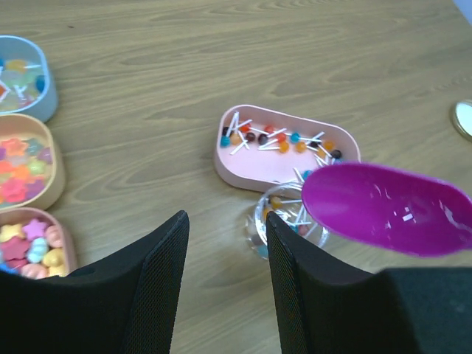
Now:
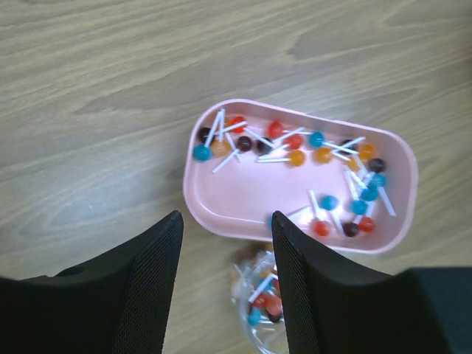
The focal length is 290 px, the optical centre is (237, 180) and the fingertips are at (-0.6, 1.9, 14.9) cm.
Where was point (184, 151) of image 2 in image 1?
[212, 141]
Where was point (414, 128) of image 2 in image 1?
[357, 137]
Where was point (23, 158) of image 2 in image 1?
[113, 142]
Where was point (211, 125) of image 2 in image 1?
[229, 123]
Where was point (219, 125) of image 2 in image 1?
[235, 123]
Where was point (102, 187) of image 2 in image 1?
[159, 161]
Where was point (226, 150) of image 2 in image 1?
[239, 141]
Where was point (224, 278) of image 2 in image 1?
[241, 225]
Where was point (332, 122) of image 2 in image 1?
[306, 120]
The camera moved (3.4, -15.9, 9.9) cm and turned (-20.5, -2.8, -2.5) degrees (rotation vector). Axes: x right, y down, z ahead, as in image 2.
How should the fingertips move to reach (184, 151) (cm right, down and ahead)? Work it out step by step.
Match in image 1: (212, 141)
Lens distortion: small
With the camera's turn undone = (212, 141) rotated by (20.5, 2.8, 2.5) degrees = (229, 24)
Shift in y = 24 - 151 = -127 px
Pixels from centre = 24 - 180 = -156 px
Depth = (focal length × move down - pixels from centre × move ahead) / shift = (290 × (-15.9) - (-156) × 9.9) / (-127) = (-4611 - (-1544.4)) / (-127) = -3066.6 / (-127) = 24.1 cm
Right of the camera = (x - centre x) × depth / focal length = (184 - 237) × 24.1 / 290 = -4.4 cm
Down from the camera = (y - centre y) × depth / focal length = (151 - 180) × 24.1 / 290 = -2.4 cm
Offset = (right, down, depth) - fingertips = (-4.4, -2.4, 24.1) - (-0.6, 1.9, 14.9) = (-3.8, -4.3, 9.2) cm
If I closed now, would that point be between the fingertips? no
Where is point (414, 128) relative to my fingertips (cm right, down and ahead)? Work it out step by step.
Match in image 1: (357, 137)
Lens distortion: small
With the camera's turn undone = (357, 137) rotated by (20.5, 2.8, 2.5) degrees = (395, 24)
Shift in y = 24 - 128 = -104 px
Pixels from centre = 24 - 180 = -156 px
Depth = (focal length × move down - pixels from centre × move ahead) / shift = (290 × (-15.9) - (-156) × 9.9) / (-104) = (-4611 - (-1544.4)) / (-104) = -3066.6 / (-104) = 29.5 cm
Right of the camera ≈ 18.2 cm
Down from the camera ≈ -5.3 cm
Offset = (right, down, depth) - fingertips = (18.2, -5.3, 29.5) - (-0.6, 1.9, 14.9) = (18.8, -7.2, 14.6) cm
If I closed now, would that point be between the fingertips? no
